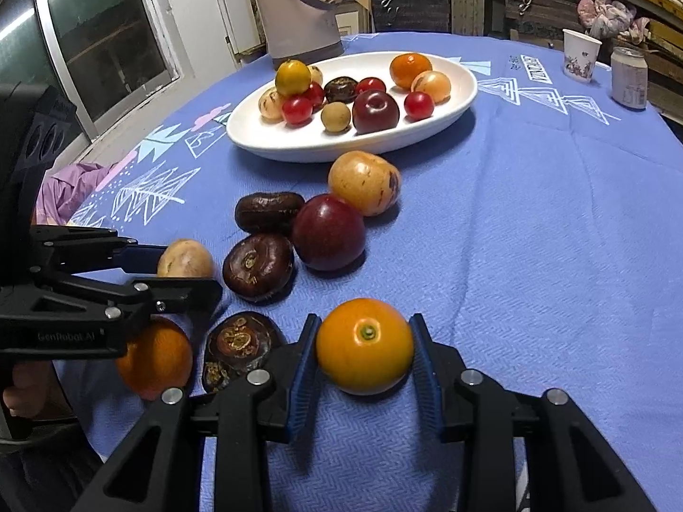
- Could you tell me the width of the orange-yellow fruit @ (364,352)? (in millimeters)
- 37 mm
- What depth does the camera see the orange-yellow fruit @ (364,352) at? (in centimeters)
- 9.5 cm
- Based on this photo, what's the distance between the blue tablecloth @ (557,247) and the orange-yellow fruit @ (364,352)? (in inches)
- 5.1 in
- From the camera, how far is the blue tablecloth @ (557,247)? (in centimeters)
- 14.5 cm
